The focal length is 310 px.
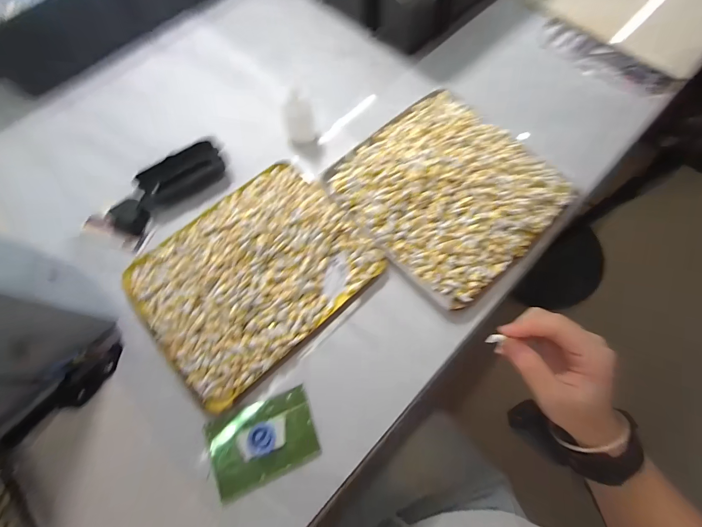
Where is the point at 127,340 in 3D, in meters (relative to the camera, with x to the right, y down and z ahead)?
(-0.243, 0.083, 0.341)

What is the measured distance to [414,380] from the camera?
1.117 feet

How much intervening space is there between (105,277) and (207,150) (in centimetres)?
19.6

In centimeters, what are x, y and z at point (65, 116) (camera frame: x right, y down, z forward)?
(-38.0, -19.5, 41.7)

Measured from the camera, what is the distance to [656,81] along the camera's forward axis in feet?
1.49

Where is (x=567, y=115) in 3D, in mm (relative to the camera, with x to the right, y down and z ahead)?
(312, -213, 452)

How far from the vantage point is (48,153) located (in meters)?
0.42

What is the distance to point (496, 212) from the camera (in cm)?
36.6

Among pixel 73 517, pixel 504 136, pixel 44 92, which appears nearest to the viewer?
pixel 73 517

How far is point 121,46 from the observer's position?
487 millimetres

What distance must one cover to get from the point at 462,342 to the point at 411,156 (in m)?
0.23

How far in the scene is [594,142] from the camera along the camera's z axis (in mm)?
421

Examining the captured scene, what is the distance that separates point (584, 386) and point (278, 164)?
392 millimetres

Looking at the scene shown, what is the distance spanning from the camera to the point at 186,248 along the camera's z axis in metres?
0.36

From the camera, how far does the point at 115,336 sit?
33.9cm

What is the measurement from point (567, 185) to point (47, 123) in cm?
66.8

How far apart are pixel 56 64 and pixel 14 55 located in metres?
0.05

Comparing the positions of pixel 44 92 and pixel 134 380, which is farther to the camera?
pixel 44 92

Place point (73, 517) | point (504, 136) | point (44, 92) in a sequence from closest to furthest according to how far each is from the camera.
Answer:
point (73, 517), point (504, 136), point (44, 92)

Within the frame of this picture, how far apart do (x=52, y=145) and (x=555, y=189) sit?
652 mm

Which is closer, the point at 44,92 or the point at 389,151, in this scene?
the point at 389,151

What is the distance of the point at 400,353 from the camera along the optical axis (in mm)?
351

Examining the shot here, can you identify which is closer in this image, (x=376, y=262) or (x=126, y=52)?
(x=376, y=262)
